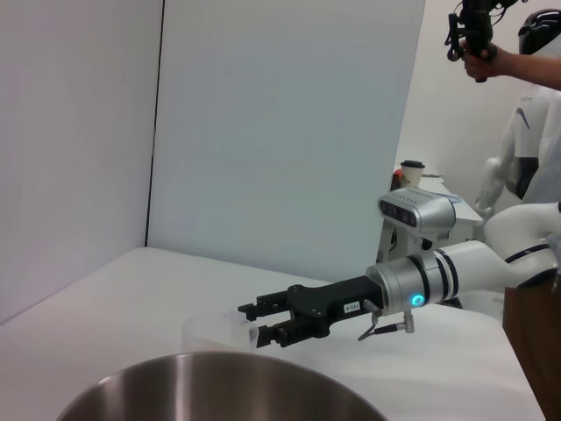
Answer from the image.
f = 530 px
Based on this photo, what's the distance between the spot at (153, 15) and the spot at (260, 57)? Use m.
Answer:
Approx. 0.174 meters.
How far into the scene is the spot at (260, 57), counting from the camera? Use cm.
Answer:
Approx. 83.1 centimeters.
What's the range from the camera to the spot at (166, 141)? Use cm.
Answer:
Approx. 89.7 centimeters.
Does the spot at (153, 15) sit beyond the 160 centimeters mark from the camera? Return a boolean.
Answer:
False
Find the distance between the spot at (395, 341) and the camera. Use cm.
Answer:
Approx. 69.1 centimeters.
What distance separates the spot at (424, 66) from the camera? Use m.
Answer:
Approx. 2.423 meters.
